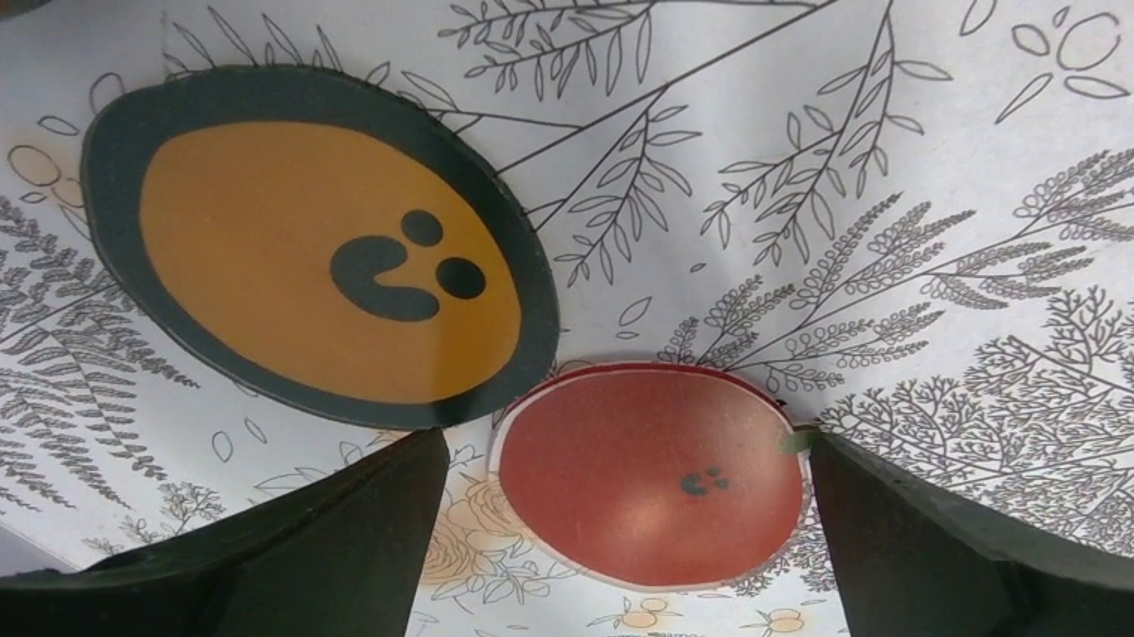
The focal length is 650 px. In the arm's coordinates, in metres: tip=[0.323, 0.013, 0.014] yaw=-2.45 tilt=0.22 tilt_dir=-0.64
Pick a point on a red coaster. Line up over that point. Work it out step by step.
Red coaster: pixel (653, 485)
Going straight down, the gripper lands at: (627, 436)
Gap right in the image ~ 0.007 m
Gap up in the image ~ -0.016 m
Image right, in the arm's axes = (cos(yaw), sin(yaw)) = (cos(-2.45), sin(-2.45)) = (-0.770, -0.638)
Image up, in the arm's axes = (-sin(yaw), cos(yaw)) = (0.638, -0.770)
Move = gap right * image right + gap up * image up = 0.007 * (-0.770, -0.638) + (-0.016) * (0.638, -0.770) = (-0.016, 0.008) m
New position = tip + move = (0.323, 0.013) + (-0.016, 0.008) = (0.307, 0.021) m
Length of the move = sqrt((-0.016)**2 + 0.008**2) = 0.018 m
Already lined up (within 0.02 m)? 0.018 < 0.02, so yes
